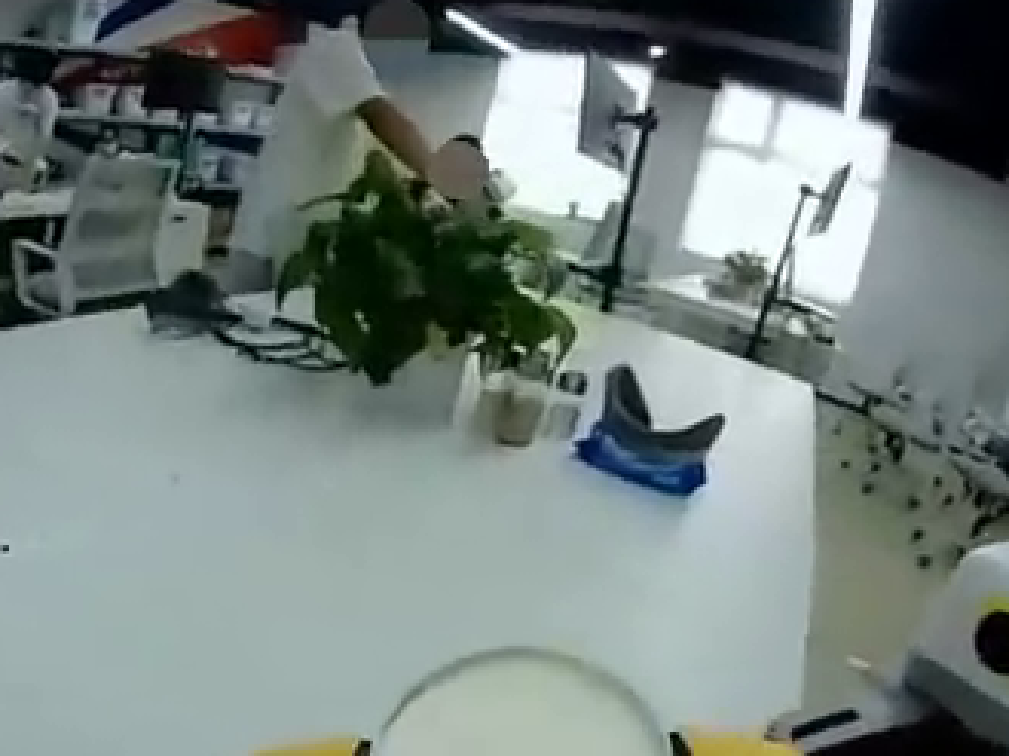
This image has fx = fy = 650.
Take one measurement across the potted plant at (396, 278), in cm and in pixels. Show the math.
Physical size ≈ 38.4 cm
Edge pixels: (307, 236), (564, 357)
Apparent size = √((564 − 307)² + (357 − 236)²) = 284 px
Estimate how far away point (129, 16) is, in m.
4.071
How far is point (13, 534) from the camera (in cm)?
42.9
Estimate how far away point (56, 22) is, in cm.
341.3
